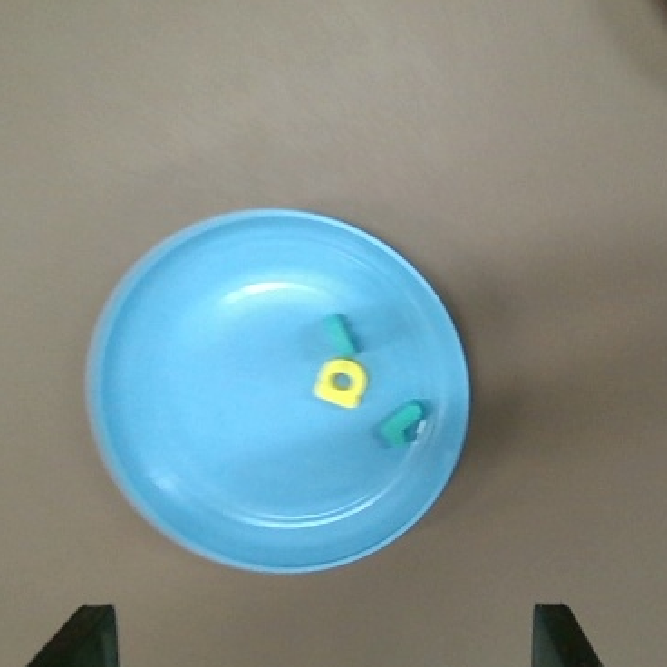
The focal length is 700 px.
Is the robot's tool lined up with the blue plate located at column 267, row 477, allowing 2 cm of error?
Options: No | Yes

No

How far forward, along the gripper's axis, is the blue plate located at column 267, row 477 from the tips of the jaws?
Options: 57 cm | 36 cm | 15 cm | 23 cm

23 cm

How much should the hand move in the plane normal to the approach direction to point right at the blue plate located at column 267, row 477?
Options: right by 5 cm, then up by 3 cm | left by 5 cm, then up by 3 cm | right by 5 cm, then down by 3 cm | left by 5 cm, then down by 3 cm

left by 5 cm, then down by 3 cm

